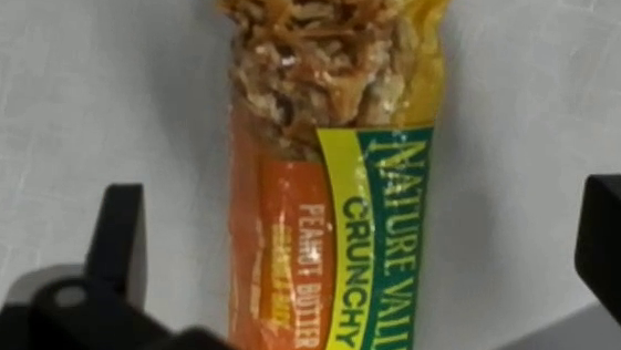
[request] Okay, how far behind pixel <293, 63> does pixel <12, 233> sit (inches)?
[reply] 1.2 inches.
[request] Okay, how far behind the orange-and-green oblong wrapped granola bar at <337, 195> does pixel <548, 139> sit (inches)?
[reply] 1.3 inches.
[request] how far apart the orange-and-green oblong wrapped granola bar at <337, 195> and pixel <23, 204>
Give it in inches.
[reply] 3.0 inches.
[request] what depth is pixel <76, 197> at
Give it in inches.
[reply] 7.4 inches.
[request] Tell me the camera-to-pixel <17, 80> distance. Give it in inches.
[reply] 6.9 inches.
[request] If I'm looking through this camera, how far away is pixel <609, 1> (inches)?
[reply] 7.4 inches.
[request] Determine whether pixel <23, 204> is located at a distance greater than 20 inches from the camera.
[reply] No.
